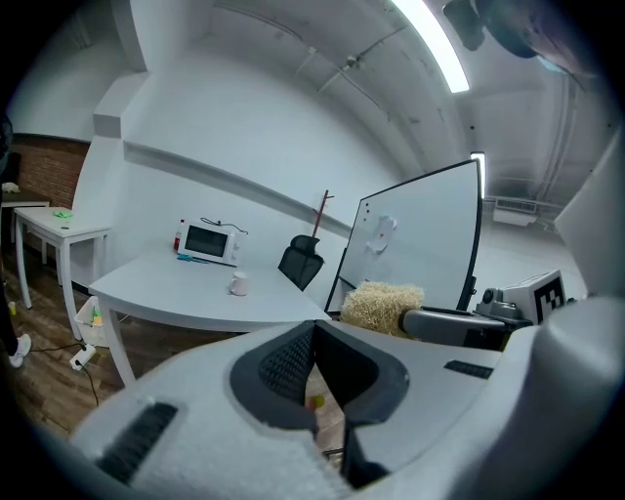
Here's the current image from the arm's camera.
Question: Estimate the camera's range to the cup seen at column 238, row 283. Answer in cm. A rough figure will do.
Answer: Its depth is about 61 cm.

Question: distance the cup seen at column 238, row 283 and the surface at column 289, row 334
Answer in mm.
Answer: Approximately 614 mm.

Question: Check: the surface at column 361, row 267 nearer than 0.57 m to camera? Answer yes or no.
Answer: No.

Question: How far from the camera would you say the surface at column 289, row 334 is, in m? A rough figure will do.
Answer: Roughly 0.09 m from the viewpoint.

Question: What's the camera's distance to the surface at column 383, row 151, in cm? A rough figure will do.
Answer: 210 cm.

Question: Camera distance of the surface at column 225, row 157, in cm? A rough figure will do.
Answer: About 108 cm.

